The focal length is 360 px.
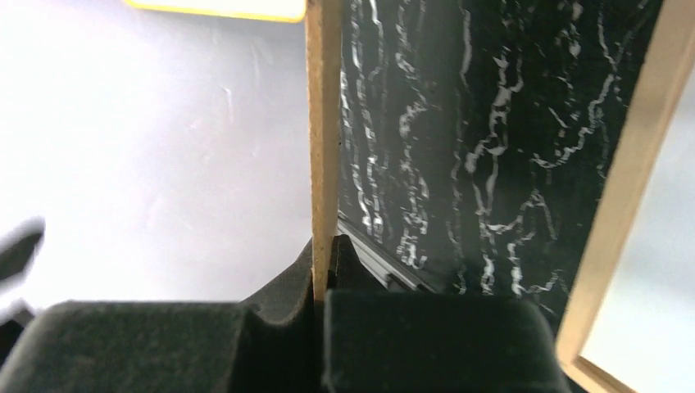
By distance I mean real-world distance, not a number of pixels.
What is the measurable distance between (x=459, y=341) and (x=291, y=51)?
26.49 inches

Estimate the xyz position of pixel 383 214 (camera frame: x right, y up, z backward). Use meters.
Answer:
(0.052, -0.022, -0.533)

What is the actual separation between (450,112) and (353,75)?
190mm

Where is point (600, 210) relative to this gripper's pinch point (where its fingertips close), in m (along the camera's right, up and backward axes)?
(0.164, 0.011, -0.069)

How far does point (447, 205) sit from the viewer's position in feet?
1.269

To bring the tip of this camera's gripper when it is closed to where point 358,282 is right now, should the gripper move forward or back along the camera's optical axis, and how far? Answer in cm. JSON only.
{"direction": "back", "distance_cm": 5.9}

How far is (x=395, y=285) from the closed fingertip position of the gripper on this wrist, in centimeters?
44.1

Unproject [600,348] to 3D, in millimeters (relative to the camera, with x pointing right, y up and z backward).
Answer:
(187, -110, -261)

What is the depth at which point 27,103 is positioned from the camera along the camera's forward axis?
49.6 centimetres

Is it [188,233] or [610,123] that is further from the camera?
[188,233]

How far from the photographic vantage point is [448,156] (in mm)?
359

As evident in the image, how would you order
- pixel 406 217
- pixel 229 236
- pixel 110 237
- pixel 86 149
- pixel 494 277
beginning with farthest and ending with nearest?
1. pixel 229 236
2. pixel 110 237
3. pixel 86 149
4. pixel 406 217
5. pixel 494 277

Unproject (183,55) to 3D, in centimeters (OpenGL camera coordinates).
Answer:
(-26.3, 23.1, -56.1)

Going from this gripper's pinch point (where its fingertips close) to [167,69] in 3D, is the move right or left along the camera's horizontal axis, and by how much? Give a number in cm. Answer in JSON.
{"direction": "left", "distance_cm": 27.8}

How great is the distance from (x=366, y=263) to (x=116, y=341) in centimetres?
63.6

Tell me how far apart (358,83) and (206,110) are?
0.284m

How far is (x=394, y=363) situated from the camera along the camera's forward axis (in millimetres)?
30

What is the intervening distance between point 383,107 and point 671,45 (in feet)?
0.970

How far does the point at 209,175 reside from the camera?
0.634 m

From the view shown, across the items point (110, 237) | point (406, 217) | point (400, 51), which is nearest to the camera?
point (400, 51)

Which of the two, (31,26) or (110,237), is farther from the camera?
(110,237)

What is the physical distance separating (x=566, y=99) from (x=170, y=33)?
55.6 centimetres

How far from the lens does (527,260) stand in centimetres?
30.9

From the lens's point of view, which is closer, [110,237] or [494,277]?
[494,277]

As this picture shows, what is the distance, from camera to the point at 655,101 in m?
0.180

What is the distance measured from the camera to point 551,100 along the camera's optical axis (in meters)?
0.245

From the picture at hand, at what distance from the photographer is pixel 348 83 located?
0.502 m
